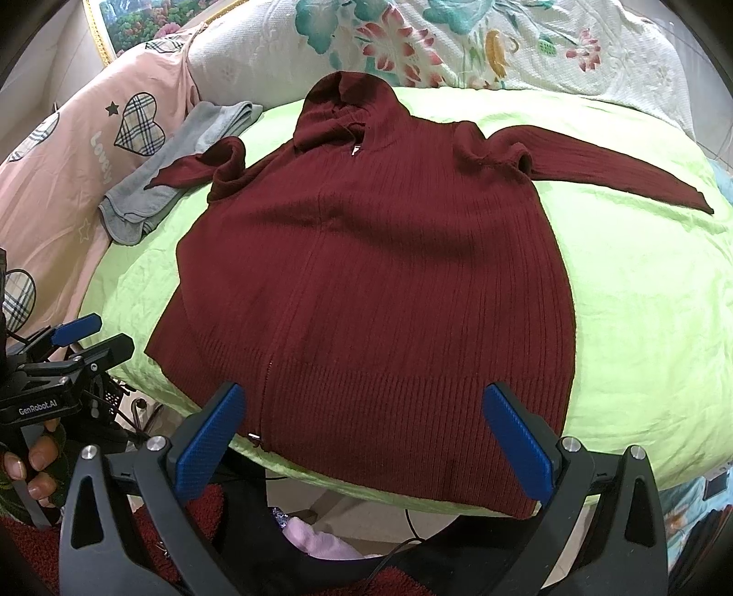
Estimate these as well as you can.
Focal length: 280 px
Work out whether pixel [472, 206] or pixel [373, 64] is the more distant one.
A. pixel [472, 206]
B. pixel [373, 64]
Answer: B
Pixel [183, 488] — depth?
A. 2.1 cm
B. 3.4 cm
C. 5.4 cm
Answer: C
How far off is pixel [365, 330] from whoever took this picture?
A. 12.3 cm
B. 21.9 cm
Answer: B
Has pixel [456, 157] got more than 60 cm of space between it and the camera?
A. No
B. Yes
Answer: A
Does the gap between the lens and pixel [299, 291] exceed 10 cm?
A. Yes
B. No
Answer: A
From where this photo was taken, how far away is pixel [348, 300]?
A. 24.0 cm
B. 38.6 cm
Answer: A
